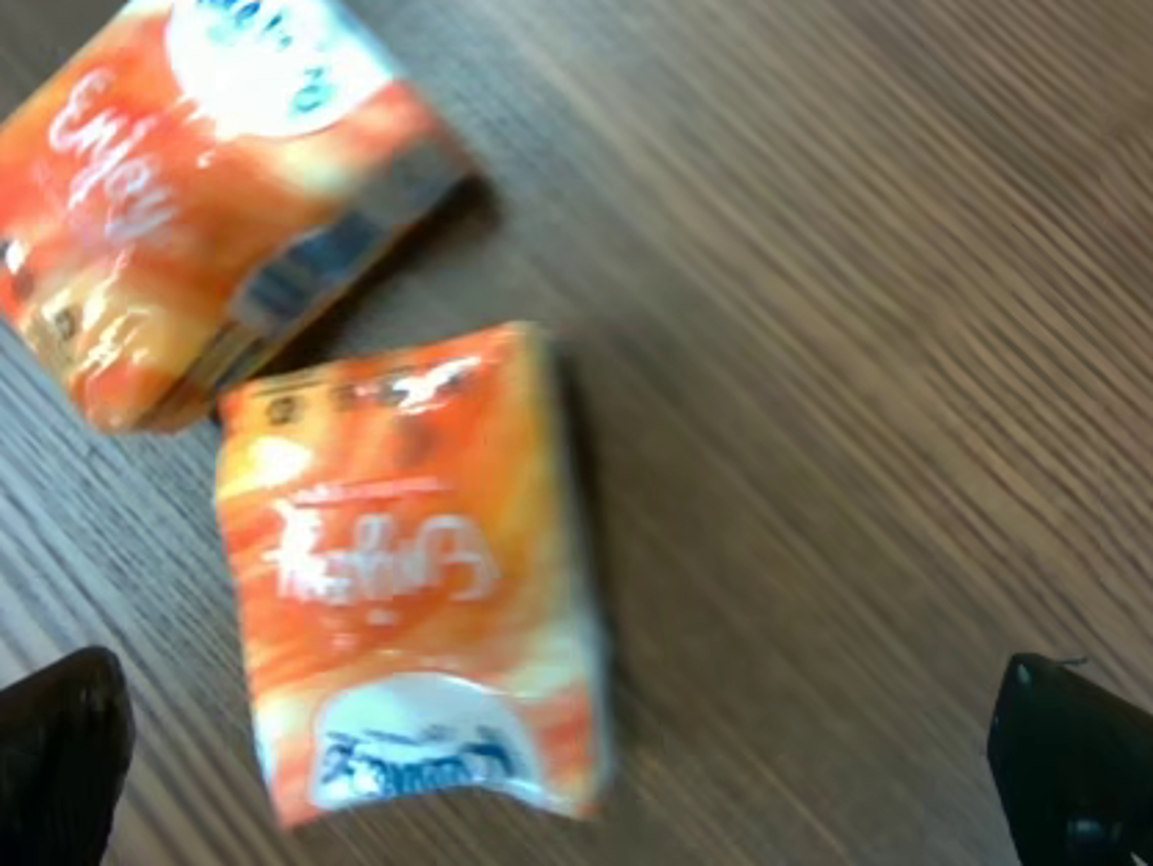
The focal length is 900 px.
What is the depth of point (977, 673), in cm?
14.6
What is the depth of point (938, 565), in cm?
14.8
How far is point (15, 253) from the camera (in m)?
0.138
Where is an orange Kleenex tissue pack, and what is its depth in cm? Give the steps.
Location: (394, 496)
Opposite edges: (372, 357), (445, 788)
Span in pixels = sqrt((445 - 372)**2 + (788 - 357)**2) = 437 px
Real span ~ 6.0 cm
Depth = focal length * real span / span in pixels = 900 * 6.0 / 437 = 12.4 cm
